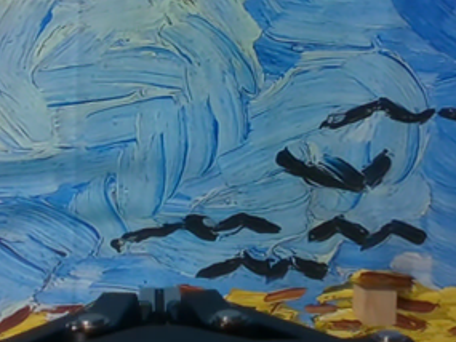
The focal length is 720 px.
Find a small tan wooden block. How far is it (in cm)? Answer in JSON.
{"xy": [376, 301], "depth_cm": 42.6}
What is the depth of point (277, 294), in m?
0.43
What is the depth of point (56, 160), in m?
0.42
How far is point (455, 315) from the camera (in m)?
0.45
